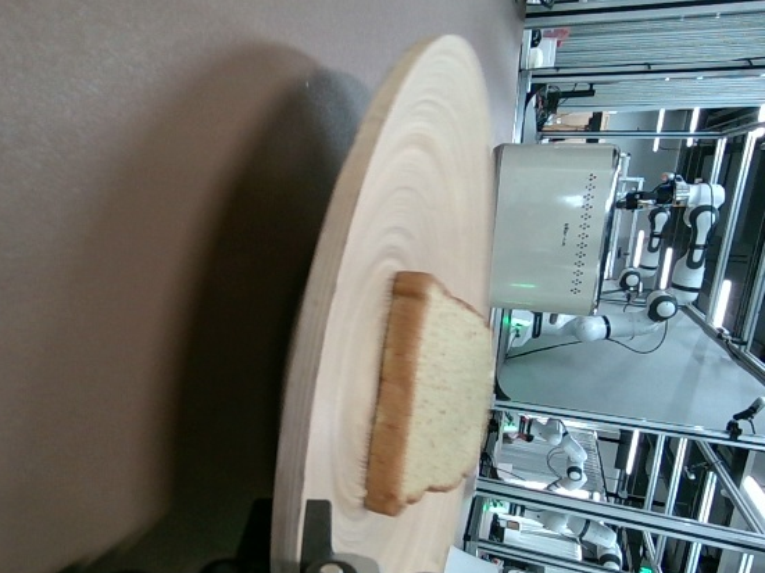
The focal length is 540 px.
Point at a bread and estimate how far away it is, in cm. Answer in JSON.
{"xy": [436, 376], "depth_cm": 22.9}
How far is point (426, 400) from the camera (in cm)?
22.3
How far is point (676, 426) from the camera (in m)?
1.93
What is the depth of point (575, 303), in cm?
77.0
